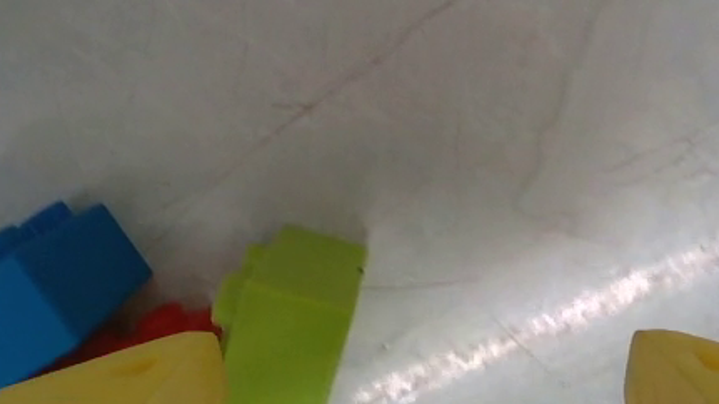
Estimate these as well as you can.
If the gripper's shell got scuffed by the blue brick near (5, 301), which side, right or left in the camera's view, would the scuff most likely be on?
left

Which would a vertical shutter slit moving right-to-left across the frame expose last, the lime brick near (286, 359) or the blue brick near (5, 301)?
the blue brick

